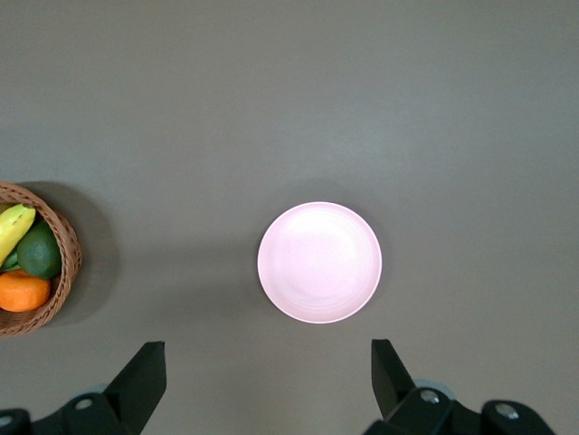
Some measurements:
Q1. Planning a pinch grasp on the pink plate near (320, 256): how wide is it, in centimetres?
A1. 19.7 cm

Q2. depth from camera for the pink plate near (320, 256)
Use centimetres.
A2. 57.8 cm

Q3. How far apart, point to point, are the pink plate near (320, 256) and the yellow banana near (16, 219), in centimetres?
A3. 46.0 cm

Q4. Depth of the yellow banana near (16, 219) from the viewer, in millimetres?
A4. 508 mm

